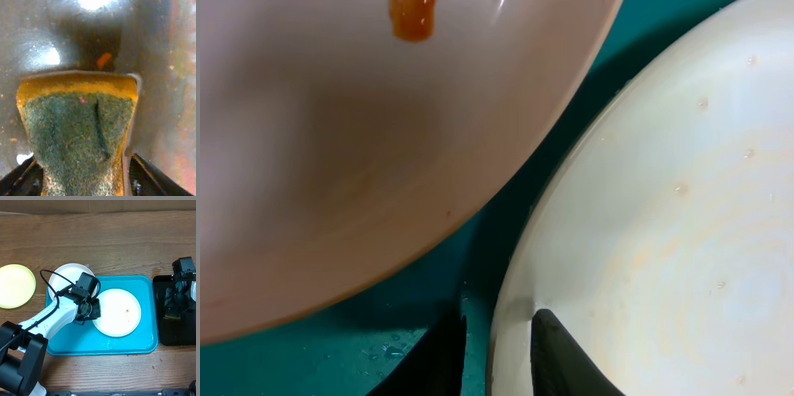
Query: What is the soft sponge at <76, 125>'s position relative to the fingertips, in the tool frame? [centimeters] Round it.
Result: left by 0 centimetres, up by 3 centimetres, back by 1 centimetre
